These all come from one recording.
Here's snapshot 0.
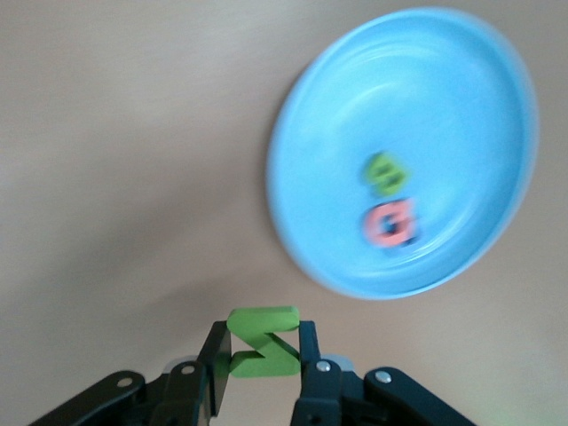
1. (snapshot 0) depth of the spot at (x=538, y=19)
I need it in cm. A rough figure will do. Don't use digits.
twenty-five centimetres
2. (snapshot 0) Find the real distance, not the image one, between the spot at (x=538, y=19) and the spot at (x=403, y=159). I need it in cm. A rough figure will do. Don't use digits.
fourteen centimetres
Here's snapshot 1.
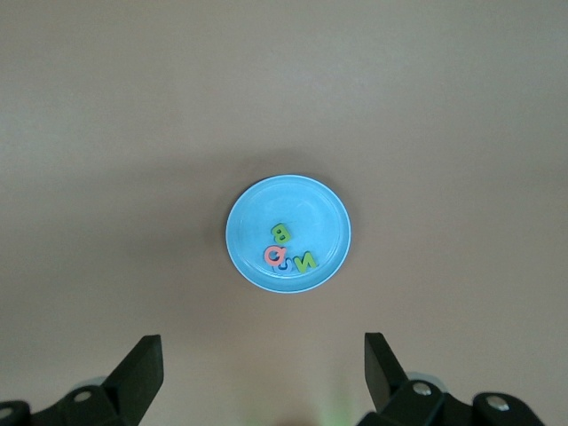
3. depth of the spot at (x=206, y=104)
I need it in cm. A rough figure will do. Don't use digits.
fifty-one centimetres
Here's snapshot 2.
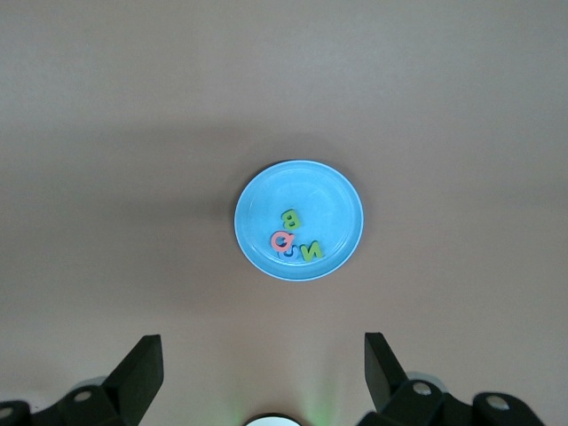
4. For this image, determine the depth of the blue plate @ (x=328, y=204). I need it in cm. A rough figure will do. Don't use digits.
fifty-four centimetres
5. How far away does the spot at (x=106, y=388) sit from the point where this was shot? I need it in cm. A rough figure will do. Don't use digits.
eleven centimetres
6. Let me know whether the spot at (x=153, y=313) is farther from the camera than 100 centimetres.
no
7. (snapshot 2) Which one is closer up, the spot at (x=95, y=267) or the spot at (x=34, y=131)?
the spot at (x=34, y=131)
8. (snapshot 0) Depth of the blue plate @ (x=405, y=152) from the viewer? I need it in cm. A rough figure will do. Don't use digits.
twenty-five centimetres
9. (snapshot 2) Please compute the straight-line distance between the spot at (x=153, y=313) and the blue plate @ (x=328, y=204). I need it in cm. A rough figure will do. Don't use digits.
thirty-six centimetres
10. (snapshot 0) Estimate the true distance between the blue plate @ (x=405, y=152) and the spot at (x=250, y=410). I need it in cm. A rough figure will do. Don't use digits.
twenty-five centimetres
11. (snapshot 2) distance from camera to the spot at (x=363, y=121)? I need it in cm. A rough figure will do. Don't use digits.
fifty centimetres
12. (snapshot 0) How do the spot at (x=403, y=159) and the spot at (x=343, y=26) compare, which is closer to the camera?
the spot at (x=343, y=26)
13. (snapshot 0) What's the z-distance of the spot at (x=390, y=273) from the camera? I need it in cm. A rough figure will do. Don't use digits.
twenty-seven centimetres
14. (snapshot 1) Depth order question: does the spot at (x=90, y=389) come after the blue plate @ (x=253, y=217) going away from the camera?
no
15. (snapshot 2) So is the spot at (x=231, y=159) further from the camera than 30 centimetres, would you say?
yes
